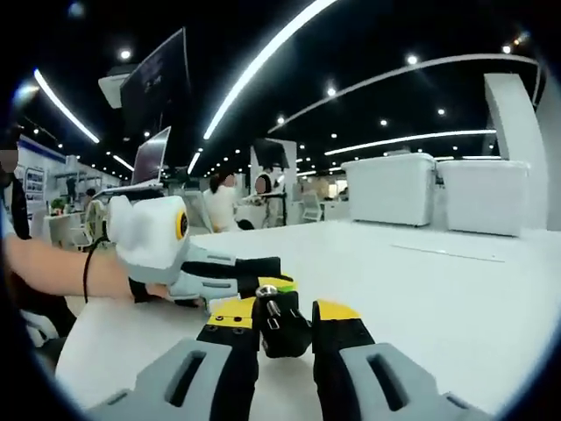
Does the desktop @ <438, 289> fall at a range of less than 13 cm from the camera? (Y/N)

N.

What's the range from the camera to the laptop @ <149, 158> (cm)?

That's 62.1 cm.

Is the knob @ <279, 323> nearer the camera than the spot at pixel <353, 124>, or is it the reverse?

The nearer one is the knob @ <279, 323>.

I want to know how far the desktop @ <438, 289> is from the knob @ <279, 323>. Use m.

Looks like 0.211 m.

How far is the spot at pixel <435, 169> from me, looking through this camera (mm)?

Estimated at 540 mm.

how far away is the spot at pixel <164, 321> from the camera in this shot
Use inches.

5.0 in, roughly.

